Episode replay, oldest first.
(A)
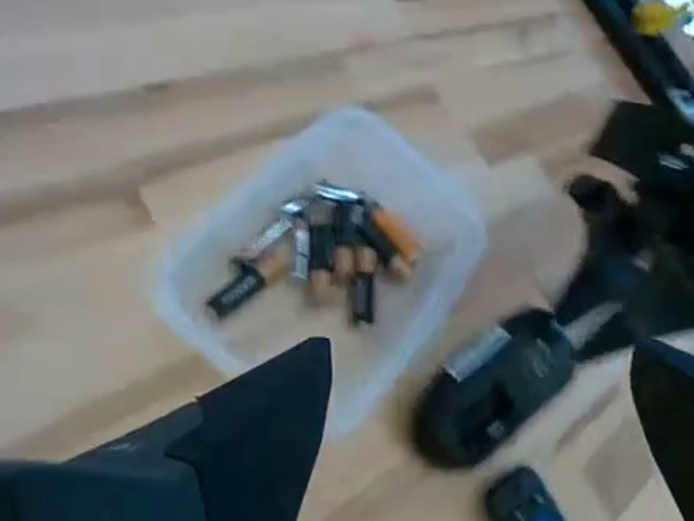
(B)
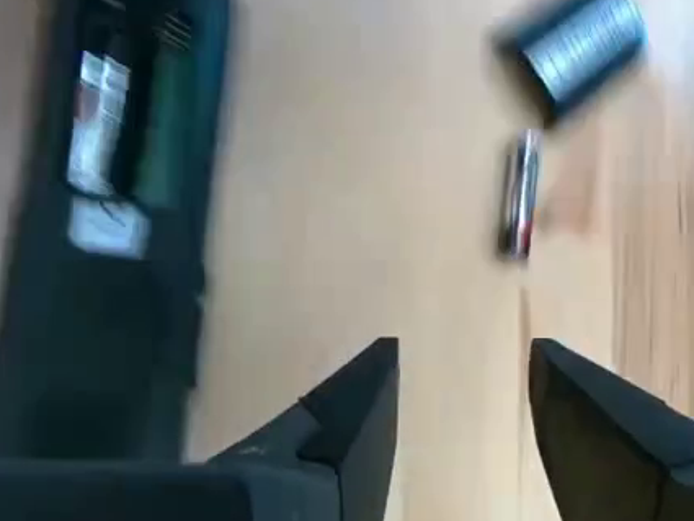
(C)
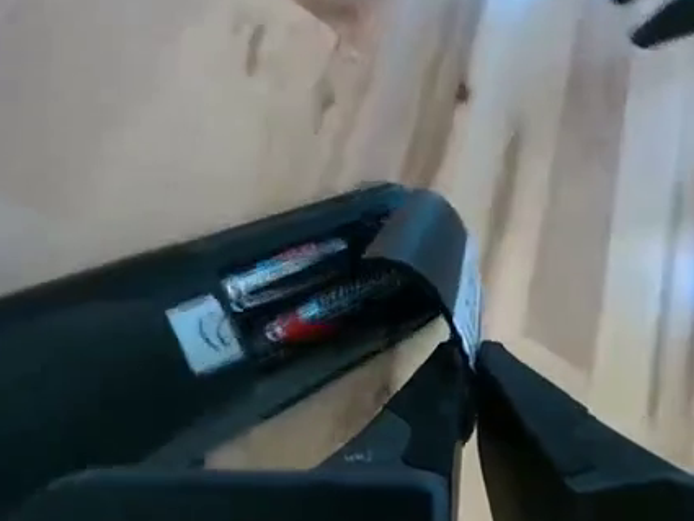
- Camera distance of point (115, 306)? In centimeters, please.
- 10.4 centimetres or so.
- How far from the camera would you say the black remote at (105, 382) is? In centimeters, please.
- Estimated at 9.9 centimetres.
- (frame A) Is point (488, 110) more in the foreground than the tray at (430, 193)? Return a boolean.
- false
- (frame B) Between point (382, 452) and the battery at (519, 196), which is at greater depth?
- My answer is the battery at (519, 196).
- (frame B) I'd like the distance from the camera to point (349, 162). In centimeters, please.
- I'd estimate 16.1 centimetres.
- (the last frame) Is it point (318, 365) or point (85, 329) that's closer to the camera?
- The nearer one is point (85, 329).
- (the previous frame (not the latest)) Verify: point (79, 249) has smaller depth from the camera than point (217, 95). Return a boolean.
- true
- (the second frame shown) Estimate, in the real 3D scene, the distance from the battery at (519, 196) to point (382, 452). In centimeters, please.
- Looks like 13.5 centimetres.
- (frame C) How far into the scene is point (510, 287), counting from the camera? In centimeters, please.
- Close to 17.7 centimetres.
